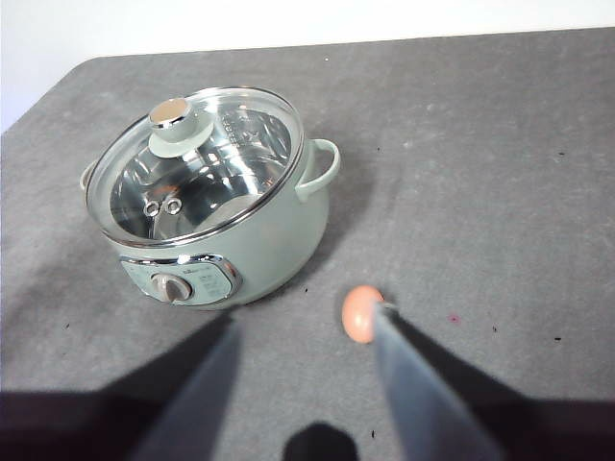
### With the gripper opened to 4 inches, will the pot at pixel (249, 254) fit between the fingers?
nope

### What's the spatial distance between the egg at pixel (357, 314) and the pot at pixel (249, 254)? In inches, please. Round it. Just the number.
5

